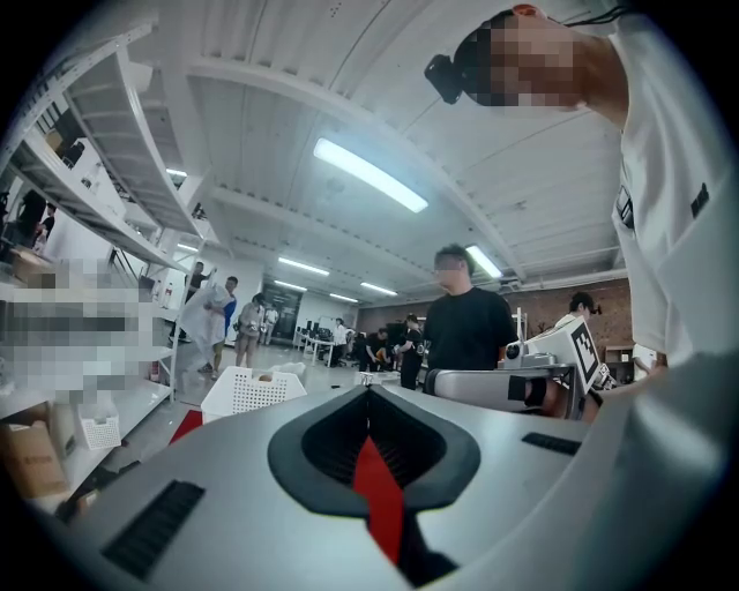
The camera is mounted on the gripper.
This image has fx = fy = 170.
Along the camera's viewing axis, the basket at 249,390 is 0.6m out.
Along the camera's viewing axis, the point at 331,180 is 1.6m out.
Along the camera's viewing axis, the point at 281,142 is 1.4m out.
